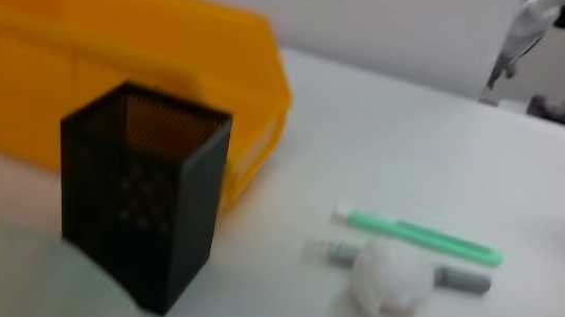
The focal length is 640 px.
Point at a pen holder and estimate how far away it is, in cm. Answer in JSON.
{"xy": [173, 177], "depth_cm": 32.2}
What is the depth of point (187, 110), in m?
0.376
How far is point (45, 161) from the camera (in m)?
0.482
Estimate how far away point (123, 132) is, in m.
0.394
